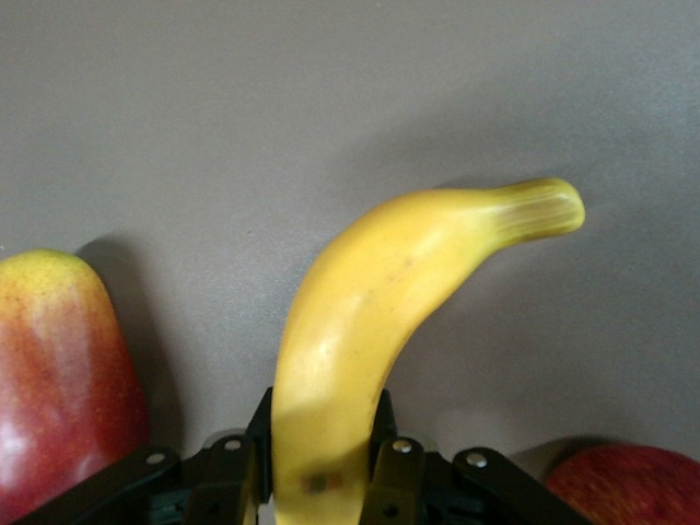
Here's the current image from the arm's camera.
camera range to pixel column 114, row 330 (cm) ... 17.1
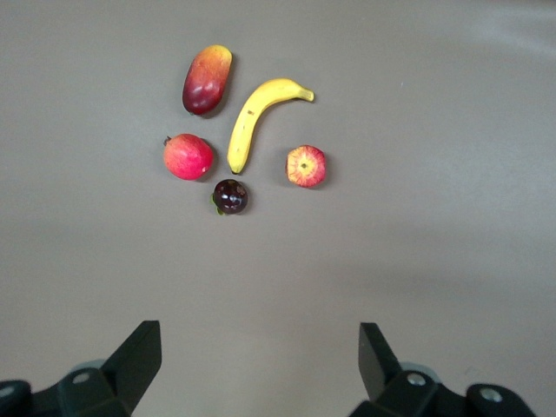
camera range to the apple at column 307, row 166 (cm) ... 53.6
